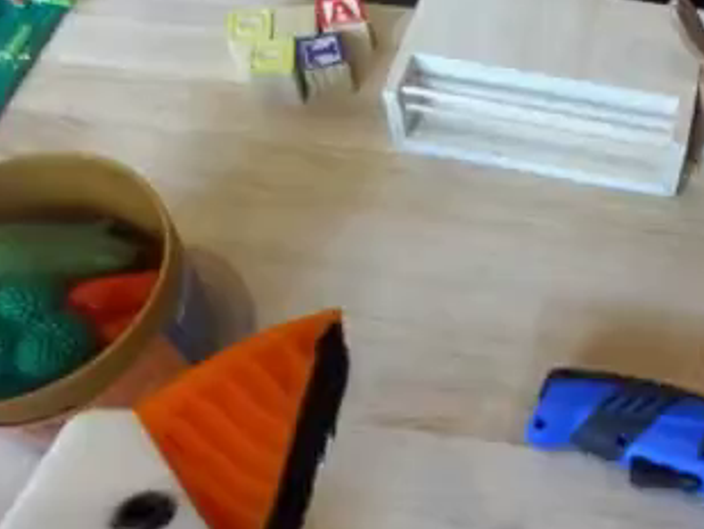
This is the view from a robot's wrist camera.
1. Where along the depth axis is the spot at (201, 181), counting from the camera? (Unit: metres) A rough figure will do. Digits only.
0.56
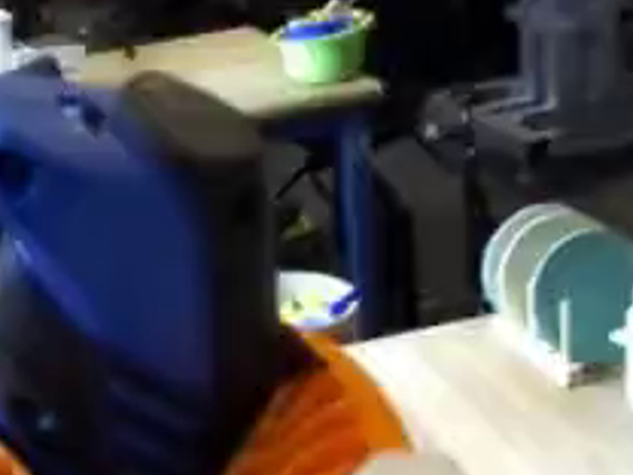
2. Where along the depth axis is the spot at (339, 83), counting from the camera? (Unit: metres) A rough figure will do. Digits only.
2.28
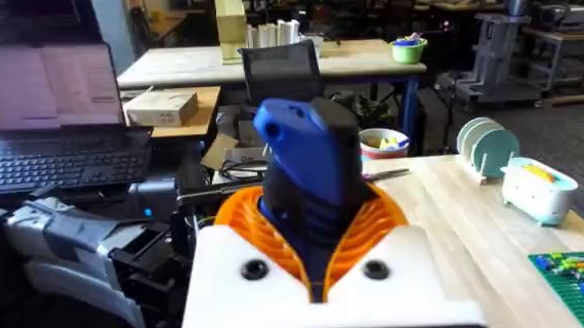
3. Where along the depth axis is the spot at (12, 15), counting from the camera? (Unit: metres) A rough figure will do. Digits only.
1.38
